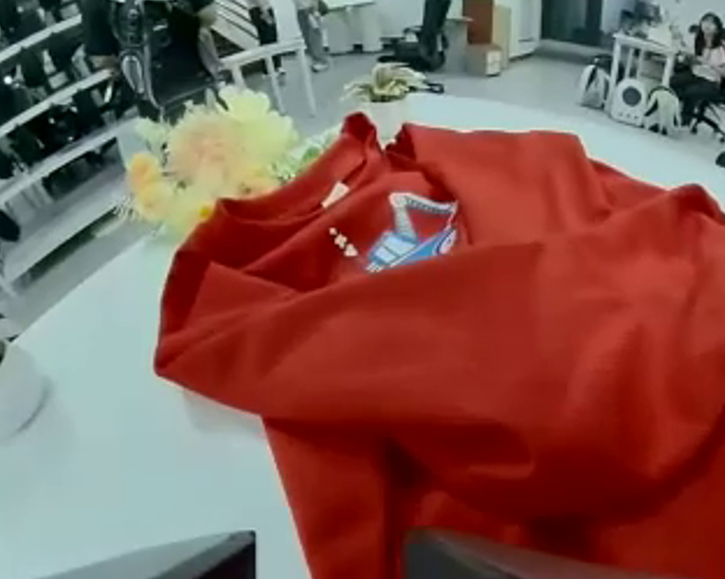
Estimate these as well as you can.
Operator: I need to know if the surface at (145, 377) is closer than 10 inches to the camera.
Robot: Yes.
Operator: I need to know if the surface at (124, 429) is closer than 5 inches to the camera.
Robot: No.
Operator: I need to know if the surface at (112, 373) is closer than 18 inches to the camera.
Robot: Yes.
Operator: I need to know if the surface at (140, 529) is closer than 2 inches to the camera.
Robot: No.
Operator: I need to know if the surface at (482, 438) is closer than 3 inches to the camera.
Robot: No.
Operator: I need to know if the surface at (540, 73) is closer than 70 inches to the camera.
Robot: No.
